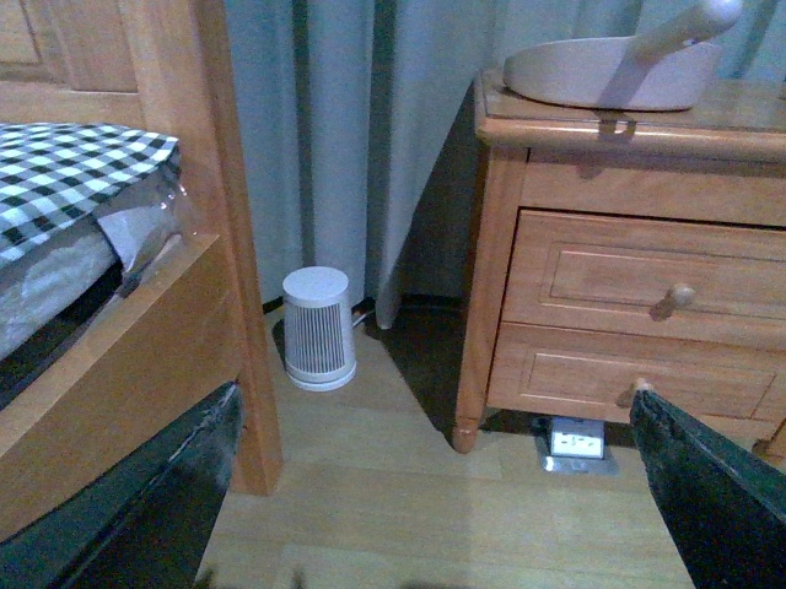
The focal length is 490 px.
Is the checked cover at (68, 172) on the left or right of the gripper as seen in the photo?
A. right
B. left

B

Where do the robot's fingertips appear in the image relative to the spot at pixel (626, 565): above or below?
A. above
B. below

A

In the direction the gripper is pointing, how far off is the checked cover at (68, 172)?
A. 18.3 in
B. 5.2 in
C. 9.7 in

C

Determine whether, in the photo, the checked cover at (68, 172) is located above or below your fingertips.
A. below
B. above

B

